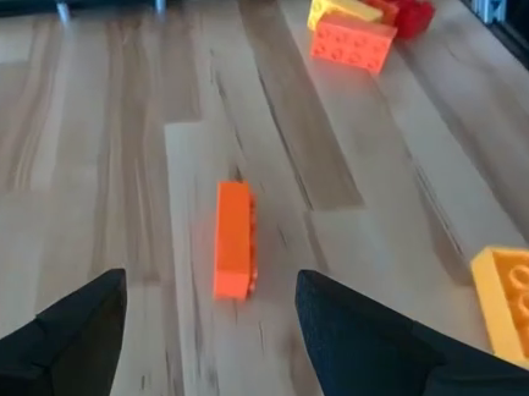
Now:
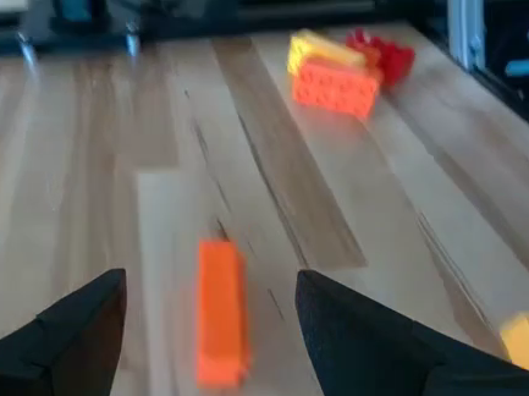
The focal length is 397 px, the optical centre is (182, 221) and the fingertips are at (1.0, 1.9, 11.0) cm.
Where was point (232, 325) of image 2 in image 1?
[243, 249]
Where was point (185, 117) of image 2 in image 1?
[207, 72]
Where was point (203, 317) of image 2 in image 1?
[219, 242]
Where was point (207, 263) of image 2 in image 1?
[223, 200]
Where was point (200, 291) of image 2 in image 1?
[218, 221]
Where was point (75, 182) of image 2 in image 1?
[110, 133]
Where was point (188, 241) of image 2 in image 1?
[209, 182]
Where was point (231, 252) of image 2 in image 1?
[245, 191]
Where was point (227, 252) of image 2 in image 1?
[241, 191]
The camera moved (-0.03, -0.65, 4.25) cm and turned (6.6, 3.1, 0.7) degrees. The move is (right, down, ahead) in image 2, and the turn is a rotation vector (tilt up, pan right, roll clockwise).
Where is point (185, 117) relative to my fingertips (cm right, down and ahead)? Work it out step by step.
Match in image 1: (207, 72)
Lens distortion: small
Without the rotation = (207, 72) rotated by (-6.6, -3.1, -0.7) degrees = (183, 122)
Disparity in y = 122 − 117 = 5 px, too small to triangulate
Depth by eye ≈ 33.4 cm
Right of the camera = (x − centre x) × depth / focal length = (185 − 182) × 33.4 / 397 = 0.3 cm
Down from the camera = (y − centre y) × depth / focal length = (117 − 221) × 33.4 / 397 = -8.7 cm
Offset = (right, down, depth) − fingertips = (0.3, -8.7, 33.4) − (1.0, 1.9, 11.0) = (-0.7, -10.6, 22.4) cm
Is that point where the fingertips would close? no
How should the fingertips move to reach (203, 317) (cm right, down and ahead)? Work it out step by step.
Match in image 1: (219, 242)
Lens distortion: small
Without the rotation = (219, 242) rotated by (-6.6, -3.1, -0.7) degrees = (198, 288)
Disparity in y = 288 − 317 = -29 px
Pixels from centre = 288 − 221 = 67 px
Depth = (focal length × move down − pixels from centre × move ahead) / disparity = (397 × (-0.65) − 67 × 4.25) / (-29) = (-258.05 − 284.75) / (-29) = -542.8 / (-29) = 18.7 cm
Right of the camera = (x − centre x) × depth / focal length = (203 − 182) × 18.7 / 397 = 1.0 cm
Down from the camera = (y − centre y) × depth / focal length = (317 − 221) × 18.7 / 397 = 4.5 cm
Offset = (right, down, depth) − fingertips = (1.0, 4.5, 18.7) − (1.0, 1.9, 11.0) = (0.0, 2.6, 7.7) cm
Is that point where the fingertips would close? no
